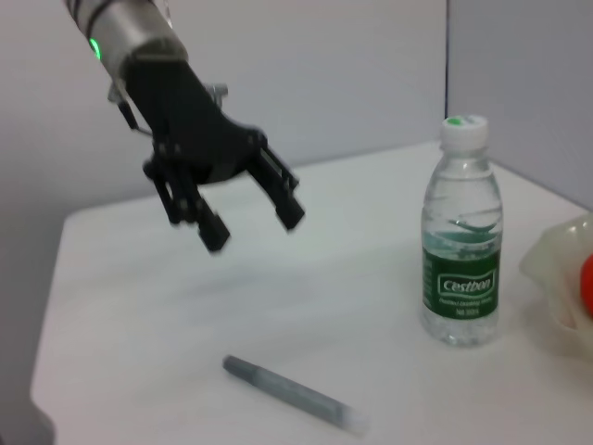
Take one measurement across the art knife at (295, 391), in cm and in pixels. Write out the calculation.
Real size ≈ 1.7 cm
Endpoints: (290, 404), (300, 383)
Apparent size = √((300 - 290)² + (404 - 383)²) = 23 px
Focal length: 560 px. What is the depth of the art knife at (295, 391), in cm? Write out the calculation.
Distance = focal length · real size / apparent size = 560 · 1.7 / 23 = 41.4 cm
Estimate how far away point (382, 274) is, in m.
0.57
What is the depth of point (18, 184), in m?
0.77
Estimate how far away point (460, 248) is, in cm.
41.7
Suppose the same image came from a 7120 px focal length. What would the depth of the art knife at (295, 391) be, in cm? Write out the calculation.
Distance = focal length · real size / apparent size = 7120 · 1.7 / 23 = 526.3 cm
